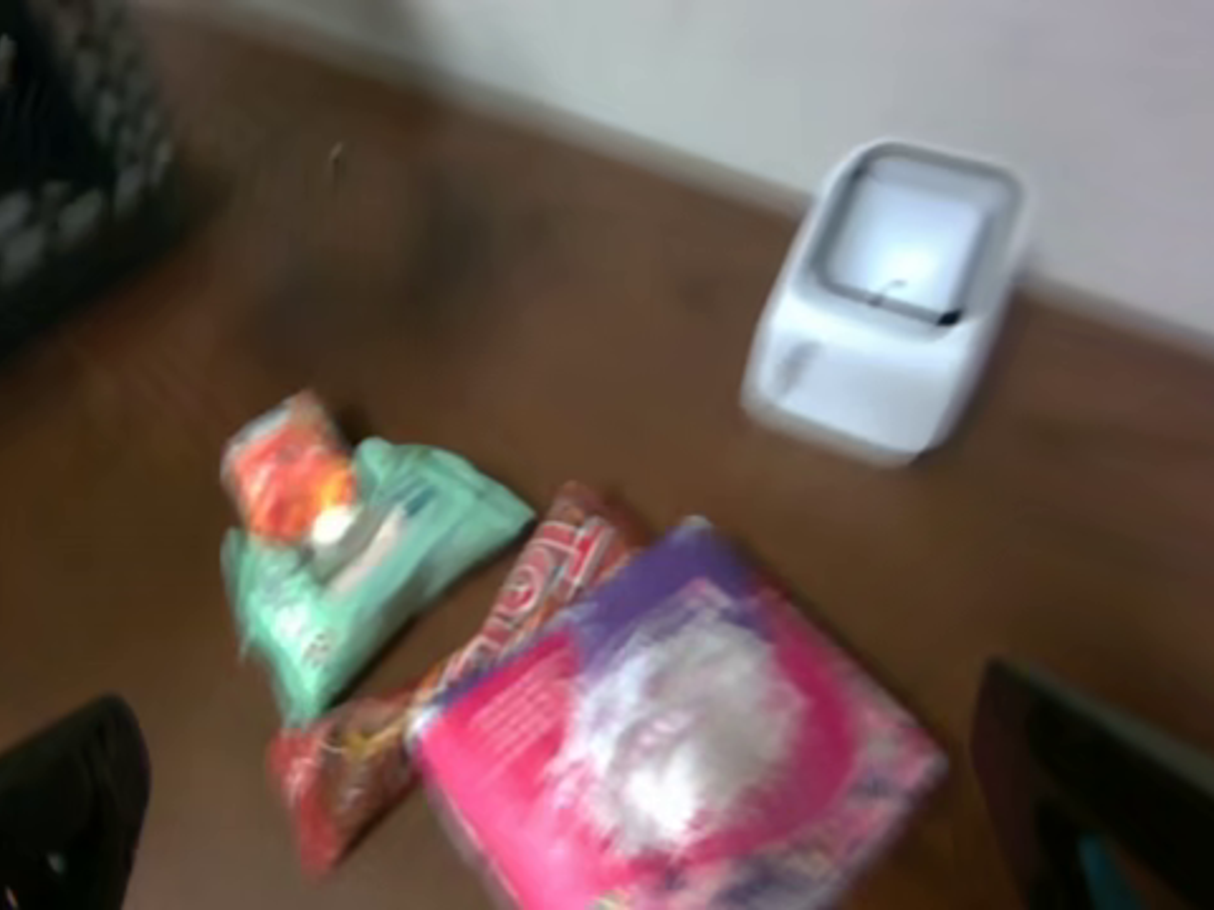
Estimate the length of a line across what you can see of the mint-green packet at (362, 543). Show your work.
Actual size ≈ 11.6 cm
Opposite edges: (247, 648), (457, 458)
Size in the image = √((457 − 247)² + (648 − 458)²) = 283 px
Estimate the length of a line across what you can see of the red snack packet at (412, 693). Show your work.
Actual size ≈ 16.8 cm
Opposite edges: (293, 812), (605, 501)
Size in the image = √((605 − 293)² + (812 − 501)²) = 441 px
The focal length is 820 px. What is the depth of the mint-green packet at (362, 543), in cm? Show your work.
Distance from the camera = focal length × actual size ÷ size in the image = 820 × 11.6 ÷ 283 = 33.6 cm
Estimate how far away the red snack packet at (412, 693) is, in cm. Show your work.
Distance from the camera = focal length × actual size ÷ size in the image = 820 × 16.8 ÷ 441 = 31.2 cm
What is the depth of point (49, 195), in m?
0.436
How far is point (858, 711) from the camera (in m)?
0.264
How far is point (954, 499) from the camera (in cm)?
37.0
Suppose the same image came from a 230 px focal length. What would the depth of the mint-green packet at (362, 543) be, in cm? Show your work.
Distance from the camera = focal length × actual size ÷ size in the image = 230 × 11.6 ÷ 283 = 9.4 cm
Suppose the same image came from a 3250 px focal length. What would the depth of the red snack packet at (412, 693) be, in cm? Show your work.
Distance from the camera = focal length × actual size ÷ size in the image = 3250 × 16.8 ÷ 441 = 123.8 cm
